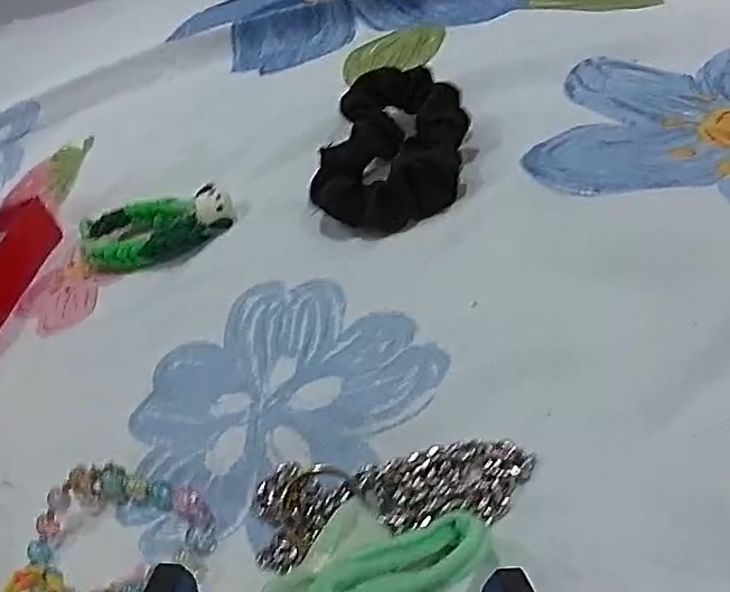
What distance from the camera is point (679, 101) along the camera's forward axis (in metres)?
0.262

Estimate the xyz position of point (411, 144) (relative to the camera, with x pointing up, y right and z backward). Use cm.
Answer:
(5.8, 1.8, -25.9)

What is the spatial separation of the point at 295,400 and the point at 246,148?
0.165 meters

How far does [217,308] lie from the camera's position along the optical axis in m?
0.253

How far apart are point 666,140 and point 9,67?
1.743 ft

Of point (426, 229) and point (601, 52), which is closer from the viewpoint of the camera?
point (426, 229)

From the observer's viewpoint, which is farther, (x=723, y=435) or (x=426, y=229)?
(x=426, y=229)

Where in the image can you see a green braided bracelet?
(150, 229)

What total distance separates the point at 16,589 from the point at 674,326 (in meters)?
0.206

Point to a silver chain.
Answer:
(430, 487)

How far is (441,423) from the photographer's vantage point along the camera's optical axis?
183mm

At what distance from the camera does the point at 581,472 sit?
0.158m

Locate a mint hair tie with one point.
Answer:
(386, 569)

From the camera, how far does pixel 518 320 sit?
0.656 feet

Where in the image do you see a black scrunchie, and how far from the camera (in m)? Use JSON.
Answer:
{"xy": [393, 151], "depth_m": 0.267}

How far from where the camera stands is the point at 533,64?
312mm

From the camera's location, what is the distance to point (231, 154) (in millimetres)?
330

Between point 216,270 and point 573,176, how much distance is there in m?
0.141

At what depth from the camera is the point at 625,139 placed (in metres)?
0.250

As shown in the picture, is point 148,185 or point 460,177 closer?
point 460,177

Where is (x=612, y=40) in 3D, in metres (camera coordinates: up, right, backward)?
(0.131, 0.123, -0.315)

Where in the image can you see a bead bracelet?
[84,575]
